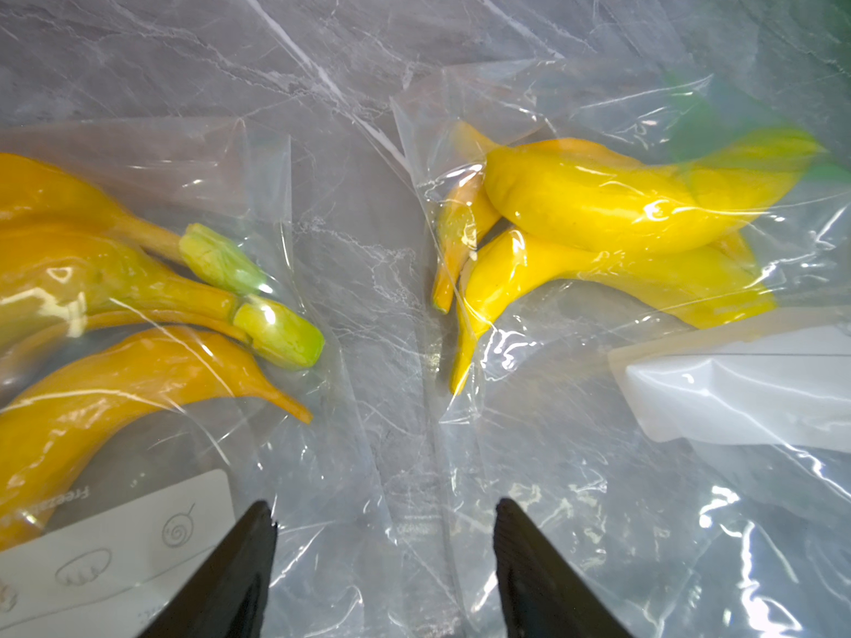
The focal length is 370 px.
Input: Please say if the white label located at (82, 585) is on the left or right of the tool.
A) right B) left
Output: B)
Input: How much up-down offset separates the white label located at (82, 585) from the TCP's approach line in the tool frame?
A) up: 0.028 metres B) down: 0.028 metres
Output: B)
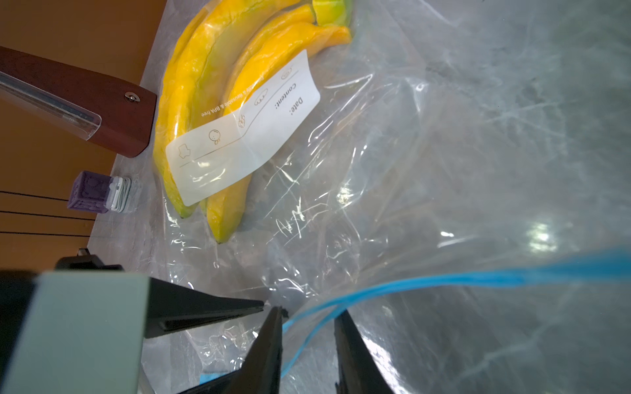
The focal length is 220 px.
Input: Please say if the white label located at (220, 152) is on the left or right of the tool.
A) right B) left
Output: B)
Input: How much up-down offset separates the white label from the TCP's approach line in the tool frame?
A) down: 0.040 metres B) up: 0.040 metres
Output: B)
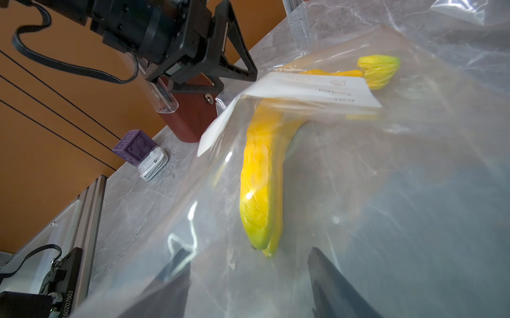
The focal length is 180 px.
Input: Please say if the purple block is on the left or right of the tool.
A) left B) right
Output: A)
